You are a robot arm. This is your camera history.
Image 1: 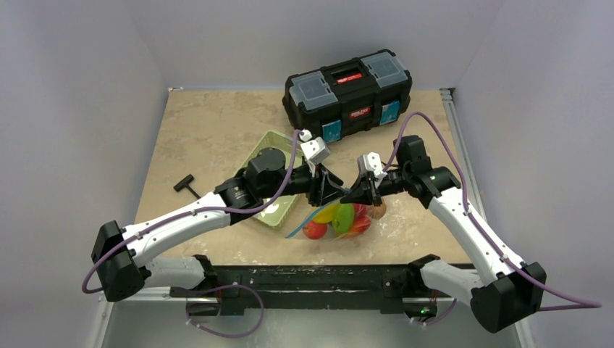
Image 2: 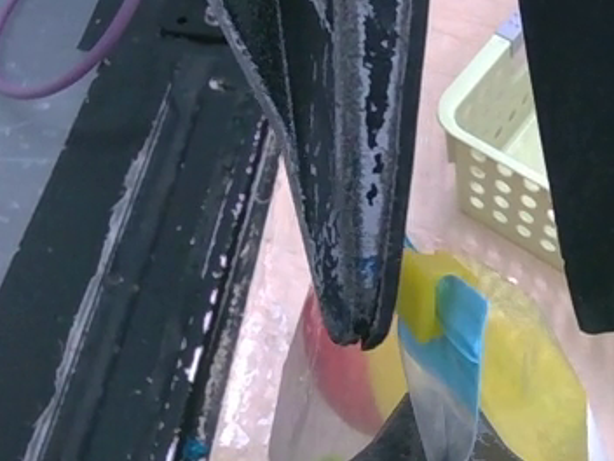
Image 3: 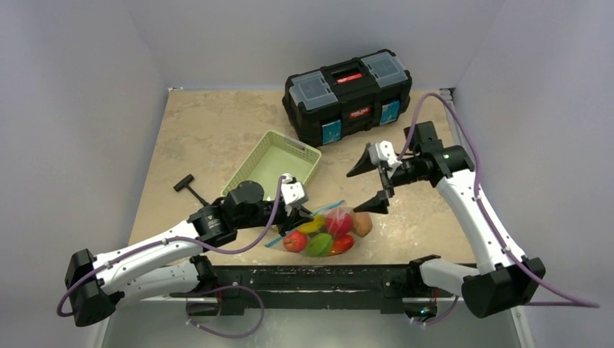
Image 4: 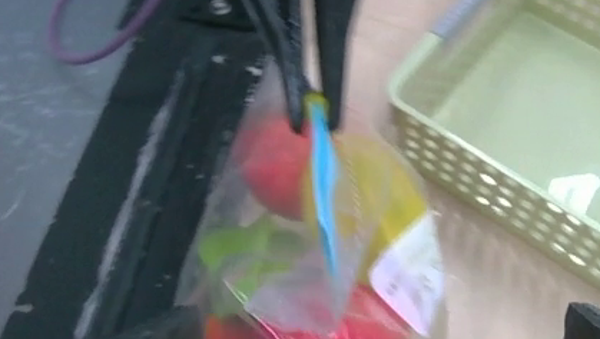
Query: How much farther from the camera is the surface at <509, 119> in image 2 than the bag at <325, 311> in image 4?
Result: 0.171 m
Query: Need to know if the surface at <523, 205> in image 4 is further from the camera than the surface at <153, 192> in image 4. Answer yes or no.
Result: no
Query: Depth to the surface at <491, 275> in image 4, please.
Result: 0.414 m
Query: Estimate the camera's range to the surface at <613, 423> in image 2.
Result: 0.349 m
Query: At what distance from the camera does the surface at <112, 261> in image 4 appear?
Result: 0.439 m
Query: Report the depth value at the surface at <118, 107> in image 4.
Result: 0.501 m
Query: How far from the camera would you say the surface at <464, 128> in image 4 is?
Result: 0.472 m
